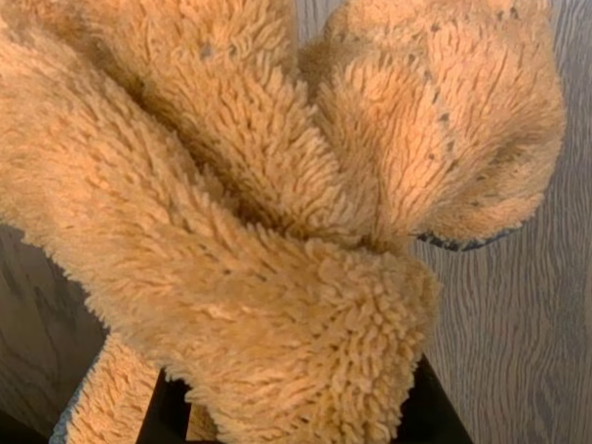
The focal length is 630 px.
What distance separates the point at <7, 337> from the point at <580, 306> (centimeters)?
~45.0 cm
Is the point at <51, 396> more distant from the camera than 120 cm?
no
Tell me the distance from the viewpoint to the point at <580, 306>. Report lengths in centimeters.
~49.6 cm
distance camera the point at <543, 319>
Report lengths in centimeters.
~49.7 cm
The point at <74, 352> — depth (centimeters)?
~49.5 cm
I want to know how far the point at <7, 337> is from the camera. Report lengths in centimeters.
~48.6 cm
What distance is the point at <544, 433> from the camera at (centimeters)?
~54.5 cm
Range to the point at <47, 403> (centimeters)?
~51.3 cm
